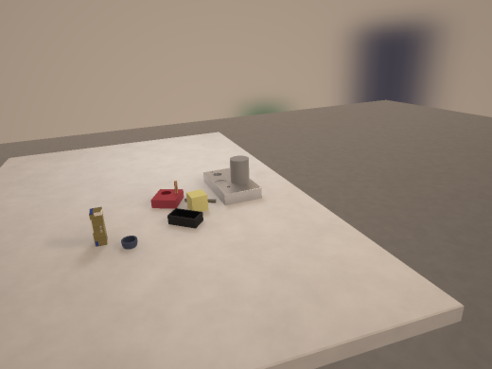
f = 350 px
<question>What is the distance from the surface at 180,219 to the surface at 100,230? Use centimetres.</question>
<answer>16.1</answer>
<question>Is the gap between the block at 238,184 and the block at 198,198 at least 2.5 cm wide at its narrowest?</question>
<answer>yes</answer>
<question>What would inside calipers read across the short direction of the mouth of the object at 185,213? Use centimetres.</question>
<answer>3.2</answer>
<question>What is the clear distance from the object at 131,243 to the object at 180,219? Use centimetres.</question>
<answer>8.9</answer>
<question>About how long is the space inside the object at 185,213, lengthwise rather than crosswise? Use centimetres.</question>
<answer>6.2</answer>
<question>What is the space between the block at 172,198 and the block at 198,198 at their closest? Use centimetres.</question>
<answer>2.5</answer>
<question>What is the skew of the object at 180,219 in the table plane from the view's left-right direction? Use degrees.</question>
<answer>19</answer>
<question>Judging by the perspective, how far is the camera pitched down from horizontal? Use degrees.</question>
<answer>22</answer>
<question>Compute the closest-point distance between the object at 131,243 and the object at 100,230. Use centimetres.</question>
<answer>3.2</answer>
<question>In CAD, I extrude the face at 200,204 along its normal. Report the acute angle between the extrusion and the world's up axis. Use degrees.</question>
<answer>90</answer>
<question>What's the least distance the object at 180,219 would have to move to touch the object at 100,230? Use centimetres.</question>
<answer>12.8</answer>
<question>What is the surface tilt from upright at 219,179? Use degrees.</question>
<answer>88</answer>
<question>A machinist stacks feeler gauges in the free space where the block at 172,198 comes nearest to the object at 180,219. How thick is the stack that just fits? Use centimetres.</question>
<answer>4.2</answer>
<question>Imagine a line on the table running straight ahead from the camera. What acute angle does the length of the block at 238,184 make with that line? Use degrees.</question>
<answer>23</answer>
